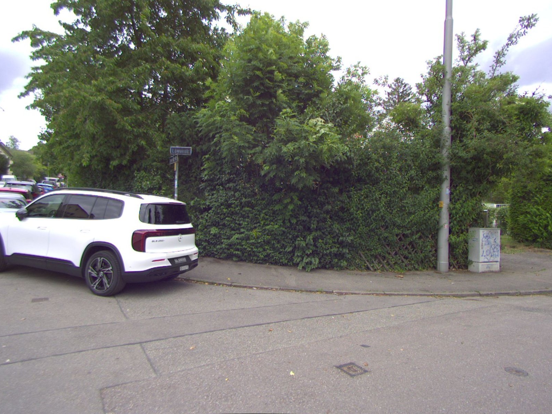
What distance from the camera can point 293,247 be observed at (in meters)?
8.39

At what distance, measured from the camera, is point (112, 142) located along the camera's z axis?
1176 cm

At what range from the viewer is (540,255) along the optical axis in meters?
11.2

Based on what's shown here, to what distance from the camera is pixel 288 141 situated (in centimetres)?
715

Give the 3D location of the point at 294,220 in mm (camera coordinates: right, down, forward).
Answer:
(451, 324, 8416)

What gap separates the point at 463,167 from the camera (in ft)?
29.6

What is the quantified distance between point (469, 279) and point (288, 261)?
157 inches

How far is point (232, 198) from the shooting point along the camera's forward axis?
28.6 feet

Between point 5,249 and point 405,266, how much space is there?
8.66m

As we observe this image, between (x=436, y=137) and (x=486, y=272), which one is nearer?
(x=486, y=272)

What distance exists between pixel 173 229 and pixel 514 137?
7510 millimetres

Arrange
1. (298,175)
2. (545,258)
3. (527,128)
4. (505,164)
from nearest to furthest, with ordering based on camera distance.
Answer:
(298,175)
(527,128)
(505,164)
(545,258)

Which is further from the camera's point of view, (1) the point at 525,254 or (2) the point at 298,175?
(1) the point at 525,254

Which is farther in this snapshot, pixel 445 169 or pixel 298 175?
pixel 445 169

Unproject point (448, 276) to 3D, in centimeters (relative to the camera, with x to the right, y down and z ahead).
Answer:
(388, 151, 787)

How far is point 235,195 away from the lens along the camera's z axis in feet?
27.9

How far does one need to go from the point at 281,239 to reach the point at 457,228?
4.76 m

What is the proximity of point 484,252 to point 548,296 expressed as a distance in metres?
2.48

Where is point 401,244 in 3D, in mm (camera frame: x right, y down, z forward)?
(3152, 917, 8742)

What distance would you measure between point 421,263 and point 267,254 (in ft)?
12.9

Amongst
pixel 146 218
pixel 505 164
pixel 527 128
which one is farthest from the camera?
pixel 505 164

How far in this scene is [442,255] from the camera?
28.9 ft

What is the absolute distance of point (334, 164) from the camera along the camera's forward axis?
29.0 feet
